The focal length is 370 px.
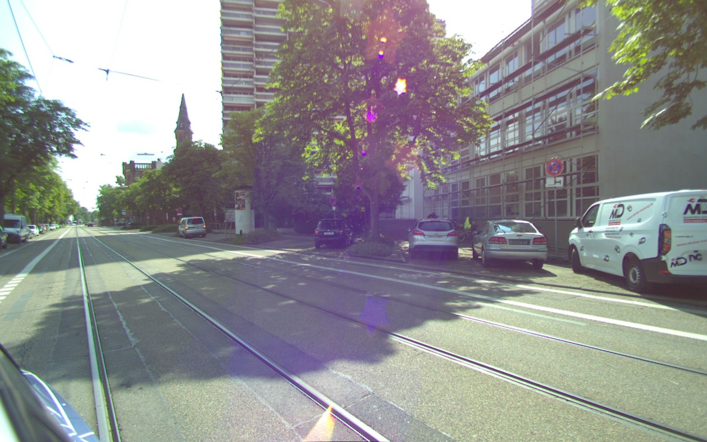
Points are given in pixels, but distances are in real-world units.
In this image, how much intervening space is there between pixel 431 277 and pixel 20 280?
35.6 ft

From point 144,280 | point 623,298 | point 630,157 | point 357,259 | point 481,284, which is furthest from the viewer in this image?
point 630,157

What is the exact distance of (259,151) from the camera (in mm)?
27487

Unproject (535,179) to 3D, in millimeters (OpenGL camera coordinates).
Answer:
(9606, 2002, -18768)

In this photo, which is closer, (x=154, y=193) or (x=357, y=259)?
(x=357, y=259)

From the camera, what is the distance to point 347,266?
11689mm

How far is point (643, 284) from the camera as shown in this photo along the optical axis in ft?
23.1

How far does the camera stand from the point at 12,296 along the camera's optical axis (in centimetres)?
743

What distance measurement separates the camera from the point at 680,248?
631 cm

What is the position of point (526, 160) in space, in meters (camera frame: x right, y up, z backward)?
(10.08, 3.27, -20.72)

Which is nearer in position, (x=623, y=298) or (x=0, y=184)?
(x=623, y=298)

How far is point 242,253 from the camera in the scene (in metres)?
17.0

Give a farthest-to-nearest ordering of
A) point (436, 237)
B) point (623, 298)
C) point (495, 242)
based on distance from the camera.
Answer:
point (436, 237)
point (495, 242)
point (623, 298)

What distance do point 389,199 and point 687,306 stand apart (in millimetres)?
19146

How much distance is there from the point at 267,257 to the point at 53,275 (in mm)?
6748

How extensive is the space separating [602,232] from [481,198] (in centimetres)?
1725

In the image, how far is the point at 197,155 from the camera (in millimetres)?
40671

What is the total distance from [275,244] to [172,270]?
12.9 metres

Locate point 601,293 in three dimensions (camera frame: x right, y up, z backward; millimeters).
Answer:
(4979, -1402, -7218)

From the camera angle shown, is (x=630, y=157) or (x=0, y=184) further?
(x=0, y=184)

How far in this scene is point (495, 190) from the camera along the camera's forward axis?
2681 centimetres

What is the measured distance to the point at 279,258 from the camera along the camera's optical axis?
1455 cm

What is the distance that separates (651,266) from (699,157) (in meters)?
14.8
